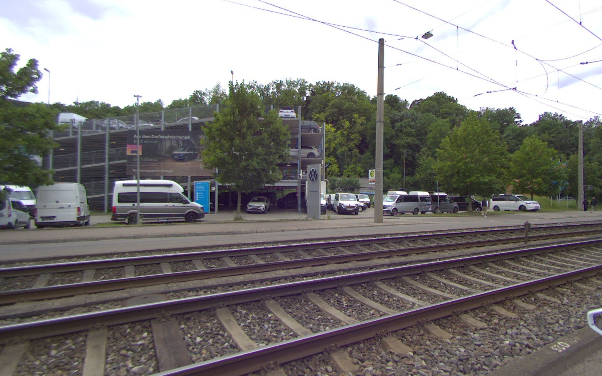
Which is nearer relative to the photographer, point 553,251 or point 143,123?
point 553,251

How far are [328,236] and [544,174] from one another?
3630cm

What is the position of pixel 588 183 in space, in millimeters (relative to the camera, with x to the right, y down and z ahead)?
(43773, -969, 47318)

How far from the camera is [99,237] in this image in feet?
37.1

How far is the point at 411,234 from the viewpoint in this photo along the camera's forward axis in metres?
10.4

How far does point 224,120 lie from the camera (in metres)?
17.5

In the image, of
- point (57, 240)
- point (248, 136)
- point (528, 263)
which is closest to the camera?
point (528, 263)

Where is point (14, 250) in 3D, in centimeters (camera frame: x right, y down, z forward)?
(-722, 146, 772)

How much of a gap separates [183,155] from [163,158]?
73.6 inches

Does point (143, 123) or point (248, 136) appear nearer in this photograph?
point (248, 136)

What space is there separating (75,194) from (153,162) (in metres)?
12.0

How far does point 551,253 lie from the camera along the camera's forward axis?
7.74 metres

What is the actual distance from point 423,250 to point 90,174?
1461 inches

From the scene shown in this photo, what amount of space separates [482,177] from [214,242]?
26775mm

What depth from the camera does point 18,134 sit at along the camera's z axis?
14.8 meters

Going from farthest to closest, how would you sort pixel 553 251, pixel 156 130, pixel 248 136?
pixel 156 130
pixel 248 136
pixel 553 251

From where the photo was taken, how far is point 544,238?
9.79m

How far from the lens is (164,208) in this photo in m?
21.2

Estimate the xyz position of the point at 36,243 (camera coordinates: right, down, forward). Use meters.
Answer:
(-7.94, 1.51, 9.18)

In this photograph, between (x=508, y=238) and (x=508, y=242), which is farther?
(x=508, y=238)

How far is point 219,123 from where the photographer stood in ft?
56.4

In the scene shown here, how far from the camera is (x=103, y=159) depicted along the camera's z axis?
28193 millimetres

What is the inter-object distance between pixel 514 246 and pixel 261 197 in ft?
83.1
